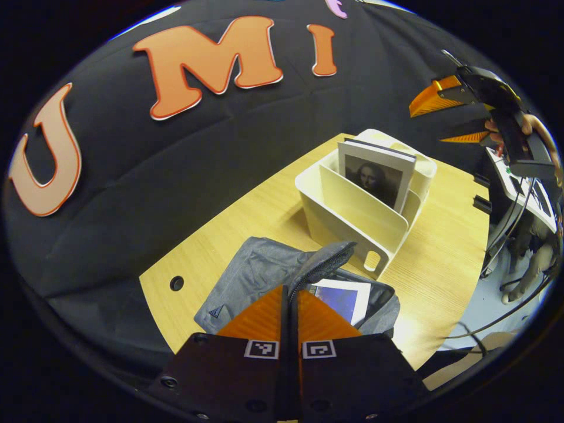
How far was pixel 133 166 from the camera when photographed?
12.94 inches

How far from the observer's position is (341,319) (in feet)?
0.29

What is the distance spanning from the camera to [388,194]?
14.02 inches

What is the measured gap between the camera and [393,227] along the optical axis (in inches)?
13.81

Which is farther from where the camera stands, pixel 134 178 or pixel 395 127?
pixel 395 127

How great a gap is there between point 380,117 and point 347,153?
0.93 m

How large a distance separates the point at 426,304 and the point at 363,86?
1.09 metres

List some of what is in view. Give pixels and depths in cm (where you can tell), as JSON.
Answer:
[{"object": "wooden table", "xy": [438, 258], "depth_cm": 34.8}, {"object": "blue-covered book", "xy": [342, 299]}, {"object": "stand", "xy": [520, 194]}, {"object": "white bookshelf", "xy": [350, 217]}, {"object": "grey schoolbag", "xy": [257, 271], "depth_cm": 42.5}, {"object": "portrait cover", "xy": [376, 176], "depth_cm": 35.0}]

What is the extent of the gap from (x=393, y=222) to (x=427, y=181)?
19.3 centimetres

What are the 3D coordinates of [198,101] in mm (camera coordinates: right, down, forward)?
(-198, -296, 343)

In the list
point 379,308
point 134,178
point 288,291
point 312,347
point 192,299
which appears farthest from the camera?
point 192,299

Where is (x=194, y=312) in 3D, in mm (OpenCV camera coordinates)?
(-238, 306, 399)

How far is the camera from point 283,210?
593 mm

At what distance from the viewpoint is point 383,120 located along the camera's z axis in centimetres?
96.6

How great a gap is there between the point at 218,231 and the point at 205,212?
0.279 feet

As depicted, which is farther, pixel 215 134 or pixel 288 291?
pixel 215 134

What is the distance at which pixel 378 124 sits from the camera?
99.9 cm

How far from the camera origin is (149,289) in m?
0.47
